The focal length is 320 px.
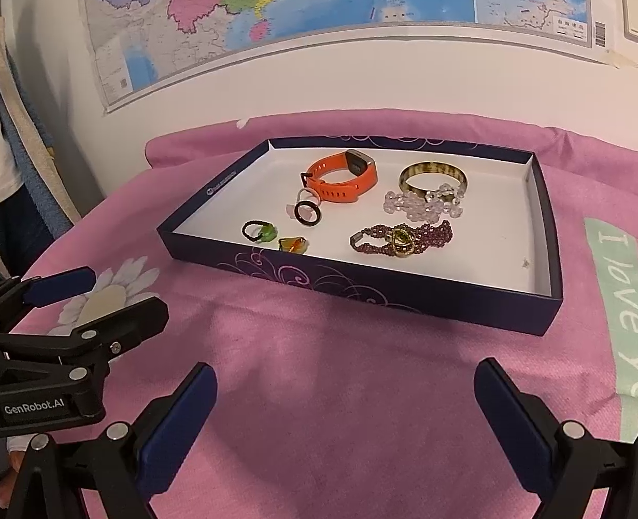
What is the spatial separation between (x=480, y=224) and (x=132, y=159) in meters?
0.766

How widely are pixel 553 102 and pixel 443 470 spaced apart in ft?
1.199

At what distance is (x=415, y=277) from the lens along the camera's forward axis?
6.07 inches

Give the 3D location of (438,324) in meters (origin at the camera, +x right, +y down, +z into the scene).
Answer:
(0.066, 0.035, 0.164)

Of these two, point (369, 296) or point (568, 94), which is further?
point (568, 94)

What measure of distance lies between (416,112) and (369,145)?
0.086 metres

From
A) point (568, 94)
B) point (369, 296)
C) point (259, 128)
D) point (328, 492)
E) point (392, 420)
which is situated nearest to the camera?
point (328, 492)

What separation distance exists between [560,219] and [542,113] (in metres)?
0.151

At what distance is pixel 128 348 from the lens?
11.7 centimetres

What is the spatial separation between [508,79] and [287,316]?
33.2 cm

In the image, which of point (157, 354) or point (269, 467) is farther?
point (157, 354)

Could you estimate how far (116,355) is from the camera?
0.110m

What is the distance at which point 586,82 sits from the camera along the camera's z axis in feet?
0.693

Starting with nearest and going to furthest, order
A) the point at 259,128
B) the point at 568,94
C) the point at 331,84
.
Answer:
the point at 568,94
the point at 331,84
the point at 259,128

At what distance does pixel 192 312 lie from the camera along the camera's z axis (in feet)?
0.687

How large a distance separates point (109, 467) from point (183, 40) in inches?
22.42

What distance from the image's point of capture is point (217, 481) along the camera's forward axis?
11.8 centimetres

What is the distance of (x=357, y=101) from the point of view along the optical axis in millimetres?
367

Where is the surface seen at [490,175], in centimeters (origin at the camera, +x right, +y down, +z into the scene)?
(16.1, -8.2, 26.4)

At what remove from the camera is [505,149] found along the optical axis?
246 mm

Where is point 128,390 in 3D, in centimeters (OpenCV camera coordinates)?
(-12.5, 8.1, 16.6)

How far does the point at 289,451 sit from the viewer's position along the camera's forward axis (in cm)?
12.7

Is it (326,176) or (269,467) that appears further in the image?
(326,176)
